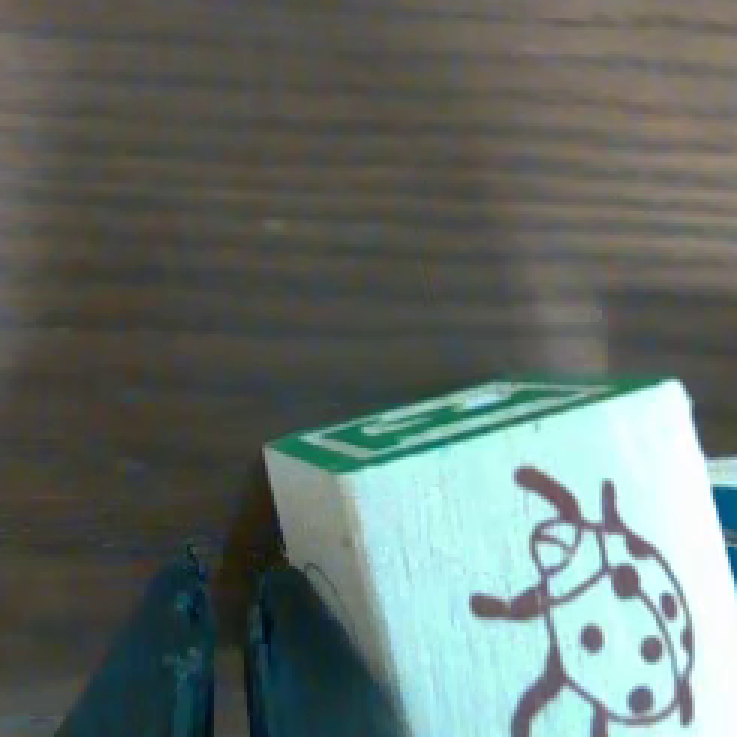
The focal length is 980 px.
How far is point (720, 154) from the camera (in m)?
0.11
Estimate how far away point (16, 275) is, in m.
0.10
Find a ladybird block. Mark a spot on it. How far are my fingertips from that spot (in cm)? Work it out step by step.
Where the fingertips would meet: pixel (220, 618), depth ≈ 9.5 cm
Ladybird block: pixel (500, 515), depth ≈ 7.7 cm
Forward = object depth − fingertip depth = 7.7 − 9.5 = -1.8 cm
Right of the fingertips ≈ 2.2 cm
Down from the fingertips ≈ -1.5 cm
Straight-line distance = √(forward² + right² + down²) = √((-1.8)² + 2.2² + (-1.5)²) = 3.2 cm
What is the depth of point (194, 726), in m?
0.07
